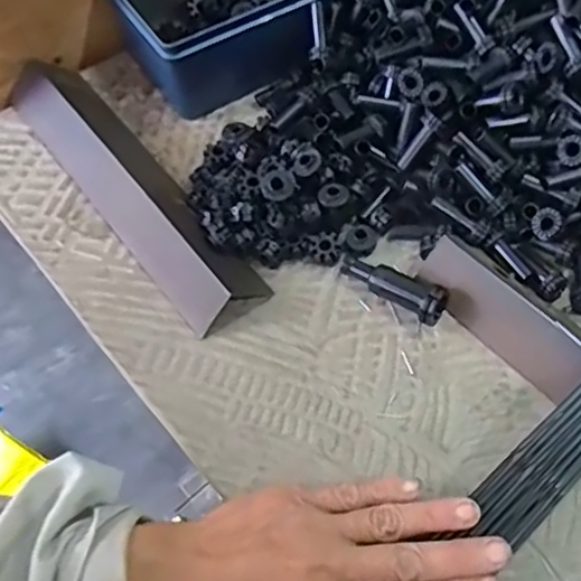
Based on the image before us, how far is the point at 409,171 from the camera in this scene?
1.404 ft

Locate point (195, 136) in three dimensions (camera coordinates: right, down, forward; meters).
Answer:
(-0.063, -0.108, 0.497)

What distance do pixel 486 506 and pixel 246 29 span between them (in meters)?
0.342

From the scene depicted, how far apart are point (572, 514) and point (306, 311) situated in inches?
7.32

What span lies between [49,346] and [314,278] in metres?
1.097

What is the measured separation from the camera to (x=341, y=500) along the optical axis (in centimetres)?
32.9

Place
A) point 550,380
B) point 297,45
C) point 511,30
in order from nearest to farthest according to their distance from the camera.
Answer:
point 550,380
point 511,30
point 297,45

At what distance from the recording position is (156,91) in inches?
20.51

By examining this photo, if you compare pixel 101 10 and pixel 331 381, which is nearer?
pixel 331 381

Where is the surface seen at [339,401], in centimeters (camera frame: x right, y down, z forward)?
(2.9, 6.1, 37.5)

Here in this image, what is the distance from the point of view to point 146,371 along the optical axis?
1.309 ft

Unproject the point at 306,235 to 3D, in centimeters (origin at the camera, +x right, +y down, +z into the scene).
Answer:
(1.2, -3.3, 42.1)

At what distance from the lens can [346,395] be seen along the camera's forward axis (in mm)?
377

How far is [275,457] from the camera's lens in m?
0.362

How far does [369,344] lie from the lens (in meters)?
0.392

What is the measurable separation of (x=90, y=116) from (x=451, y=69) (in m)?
0.248

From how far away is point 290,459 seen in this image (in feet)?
1.182

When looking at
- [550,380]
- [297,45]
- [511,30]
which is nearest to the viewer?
[550,380]

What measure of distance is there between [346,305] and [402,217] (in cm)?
7.0

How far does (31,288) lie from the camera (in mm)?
1475

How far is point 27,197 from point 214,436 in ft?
0.710

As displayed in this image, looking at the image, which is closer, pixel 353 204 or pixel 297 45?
pixel 353 204
